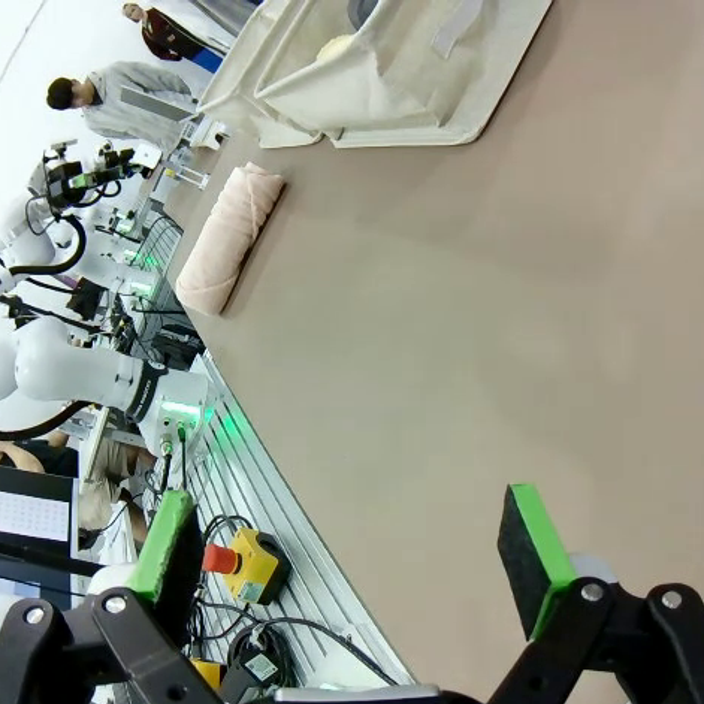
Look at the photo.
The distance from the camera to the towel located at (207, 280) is 71.0 centimetres.
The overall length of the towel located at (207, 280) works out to 21.3 centimetres.
